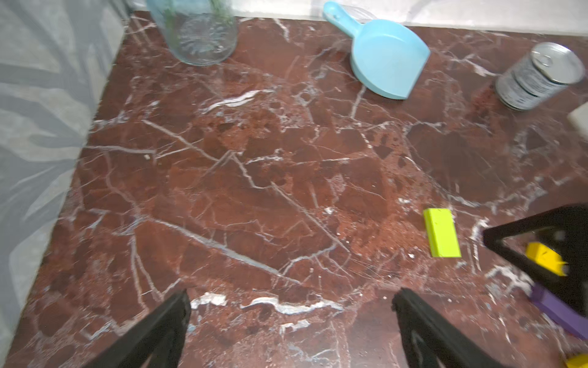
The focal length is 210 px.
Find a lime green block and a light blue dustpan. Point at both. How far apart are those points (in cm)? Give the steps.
Lime green block: at (442, 233), depth ≈ 27.5 cm
Light blue dustpan: at (390, 52), depth ≈ 38.7 cm
Gap across the image ≈ 29.2 cm
Depth gap = 38.7 − 27.5 = 11.2 cm
Total distance = √(gap across the image² + depth gap²) = √(29.2² + 11.2²) = 31.3 cm
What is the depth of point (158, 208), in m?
0.285
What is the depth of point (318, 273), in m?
0.268
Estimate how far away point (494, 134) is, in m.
0.346
